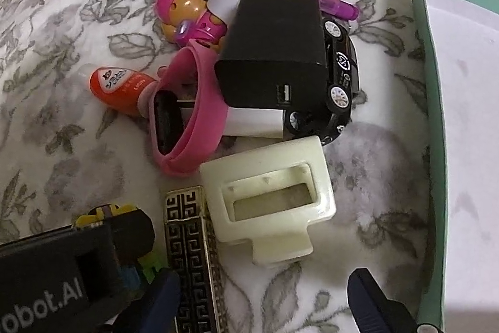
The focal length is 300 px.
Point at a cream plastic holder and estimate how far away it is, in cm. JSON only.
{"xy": [266, 196], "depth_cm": 14.2}
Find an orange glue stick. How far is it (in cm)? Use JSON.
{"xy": [123, 89], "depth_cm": 14.7}
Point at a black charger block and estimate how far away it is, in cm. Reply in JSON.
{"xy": [272, 62], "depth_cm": 9.9}
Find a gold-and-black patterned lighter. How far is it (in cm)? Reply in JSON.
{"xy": [191, 246], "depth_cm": 12.5}
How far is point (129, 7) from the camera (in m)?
0.197
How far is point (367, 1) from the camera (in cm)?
17.2
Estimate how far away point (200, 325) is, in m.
0.116
